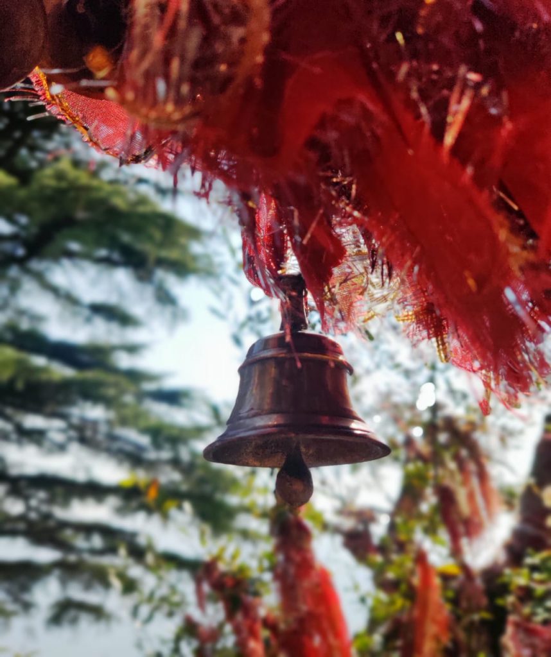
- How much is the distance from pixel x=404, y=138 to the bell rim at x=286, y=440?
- Best guess: 16.8 centimeters.
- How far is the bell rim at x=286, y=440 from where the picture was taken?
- It's 46.8 centimeters away.
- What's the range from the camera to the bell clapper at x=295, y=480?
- I'd estimate 42.3 centimeters.
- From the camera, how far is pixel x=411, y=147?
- I'd say 35.2 centimeters.
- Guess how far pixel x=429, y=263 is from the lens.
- 35.6 centimeters, roughly.
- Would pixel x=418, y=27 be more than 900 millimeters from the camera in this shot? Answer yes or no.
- no
